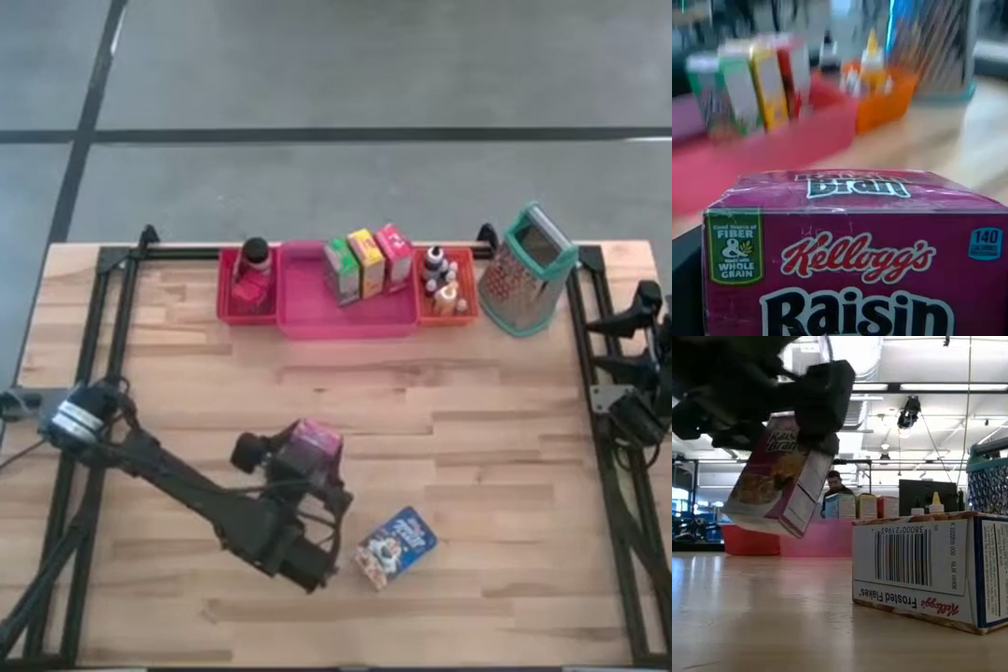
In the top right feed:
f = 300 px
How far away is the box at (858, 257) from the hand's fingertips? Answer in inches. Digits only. 2
